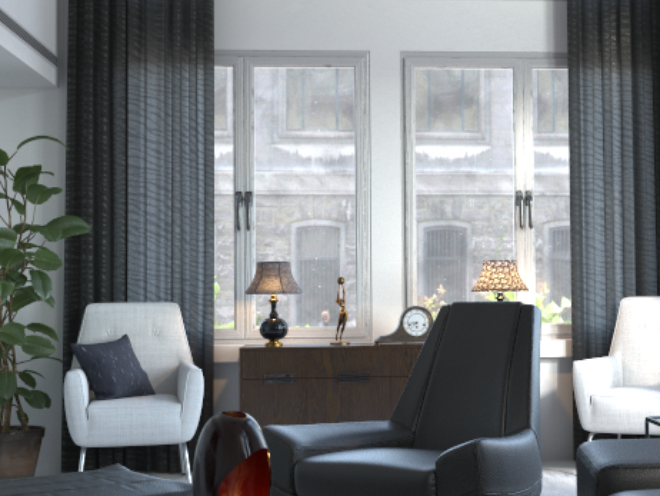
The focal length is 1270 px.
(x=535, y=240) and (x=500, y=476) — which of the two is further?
(x=535, y=240)

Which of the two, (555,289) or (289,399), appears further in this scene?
(555,289)

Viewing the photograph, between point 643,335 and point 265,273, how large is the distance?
1864 millimetres

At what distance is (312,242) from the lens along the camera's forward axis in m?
6.44

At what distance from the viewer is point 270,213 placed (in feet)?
21.2

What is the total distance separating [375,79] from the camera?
645 cm

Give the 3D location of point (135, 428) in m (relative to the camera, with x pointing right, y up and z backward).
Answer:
(-0.83, -0.78, -5.59)

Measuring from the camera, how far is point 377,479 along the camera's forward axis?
3602 mm

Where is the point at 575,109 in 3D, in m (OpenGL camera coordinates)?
(1.23, 0.70, -6.29)

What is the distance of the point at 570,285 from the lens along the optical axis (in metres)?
6.43

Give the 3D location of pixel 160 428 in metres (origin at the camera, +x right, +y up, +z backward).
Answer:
(-0.73, -0.78, -5.61)

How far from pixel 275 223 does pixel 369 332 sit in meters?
0.73

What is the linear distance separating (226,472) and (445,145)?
4.16 m

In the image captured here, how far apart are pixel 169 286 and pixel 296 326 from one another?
0.66 m

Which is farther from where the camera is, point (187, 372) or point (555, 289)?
point (555, 289)

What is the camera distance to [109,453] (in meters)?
6.28

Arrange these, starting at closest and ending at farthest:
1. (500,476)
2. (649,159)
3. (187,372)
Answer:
1. (500,476)
2. (187,372)
3. (649,159)

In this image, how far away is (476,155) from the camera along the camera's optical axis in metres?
6.45

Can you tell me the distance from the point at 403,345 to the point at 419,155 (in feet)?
3.54

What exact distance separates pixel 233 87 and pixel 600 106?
73.2 inches

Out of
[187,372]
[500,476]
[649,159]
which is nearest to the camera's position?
[500,476]

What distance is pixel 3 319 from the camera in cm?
607

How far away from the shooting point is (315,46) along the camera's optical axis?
6458 millimetres
